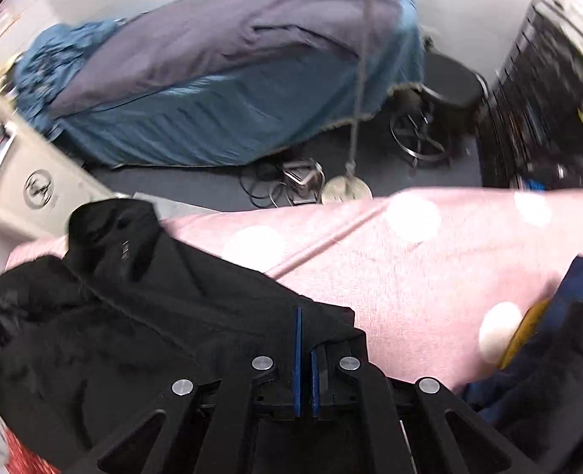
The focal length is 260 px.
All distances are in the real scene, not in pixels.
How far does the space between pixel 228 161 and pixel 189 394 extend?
3.690ft

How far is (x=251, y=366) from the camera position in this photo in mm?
80

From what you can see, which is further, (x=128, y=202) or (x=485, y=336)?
(x=128, y=202)

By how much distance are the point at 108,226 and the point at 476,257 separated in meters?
0.479

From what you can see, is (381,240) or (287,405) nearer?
(287,405)

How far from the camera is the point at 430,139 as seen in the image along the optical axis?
107.3 cm

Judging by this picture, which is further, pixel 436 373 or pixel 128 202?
pixel 128 202

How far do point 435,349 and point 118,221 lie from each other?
0.419 meters

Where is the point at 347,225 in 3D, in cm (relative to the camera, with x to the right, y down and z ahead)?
(6.3, -1.4, 28.8)

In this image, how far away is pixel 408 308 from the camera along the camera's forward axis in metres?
0.241

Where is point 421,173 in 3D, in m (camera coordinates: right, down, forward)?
(0.610, -0.306, 1.086)

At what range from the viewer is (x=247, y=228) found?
0.304 m

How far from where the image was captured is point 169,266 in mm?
267

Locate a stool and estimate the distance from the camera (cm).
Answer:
(449, 87), 68.7 cm

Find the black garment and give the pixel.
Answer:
(115, 309)

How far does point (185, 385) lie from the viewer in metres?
0.068

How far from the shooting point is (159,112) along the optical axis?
806 millimetres

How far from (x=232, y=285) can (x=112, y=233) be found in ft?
0.648

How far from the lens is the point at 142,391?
18.7cm
